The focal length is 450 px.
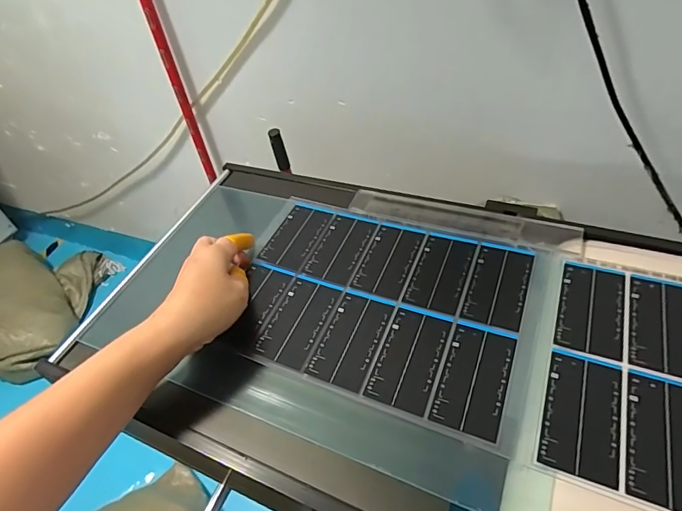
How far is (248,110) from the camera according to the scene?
0.93m

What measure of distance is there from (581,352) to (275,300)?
0.26 meters

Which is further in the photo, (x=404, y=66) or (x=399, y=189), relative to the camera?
(x=399, y=189)

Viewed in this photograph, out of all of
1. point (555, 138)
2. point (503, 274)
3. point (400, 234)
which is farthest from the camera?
point (555, 138)

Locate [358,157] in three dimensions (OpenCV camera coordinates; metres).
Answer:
(0.034, -0.200, 0.922)

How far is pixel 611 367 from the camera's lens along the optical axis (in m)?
0.34

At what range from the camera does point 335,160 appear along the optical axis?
92.1cm

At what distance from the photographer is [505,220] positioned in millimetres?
459

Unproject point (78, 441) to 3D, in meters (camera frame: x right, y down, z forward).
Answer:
(-0.179, 0.127, 0.300)

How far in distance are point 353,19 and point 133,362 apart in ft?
2.21

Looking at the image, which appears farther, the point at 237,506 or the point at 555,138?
the point at 237,506

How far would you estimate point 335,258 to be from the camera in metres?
0.45

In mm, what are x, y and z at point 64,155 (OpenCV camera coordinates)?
(-937, -338, 1488)

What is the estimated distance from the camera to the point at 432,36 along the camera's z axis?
778 mm

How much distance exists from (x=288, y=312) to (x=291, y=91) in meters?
0.60

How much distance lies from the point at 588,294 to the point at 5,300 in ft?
5.74

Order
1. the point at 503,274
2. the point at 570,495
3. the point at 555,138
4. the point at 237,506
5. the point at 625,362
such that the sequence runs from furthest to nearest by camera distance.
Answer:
1. the point at 237,506
2. the point at 555,138
3. the point at 503,274
4. the point at 625,362
5. the point at 570,495

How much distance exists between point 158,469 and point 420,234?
1.04 meters

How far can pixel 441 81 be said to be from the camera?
32.06 inches

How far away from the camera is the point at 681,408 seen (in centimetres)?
31.9

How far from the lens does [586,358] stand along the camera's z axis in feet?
1.15

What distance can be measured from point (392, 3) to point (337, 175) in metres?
0.33

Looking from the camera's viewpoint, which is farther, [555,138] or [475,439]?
[555,138]
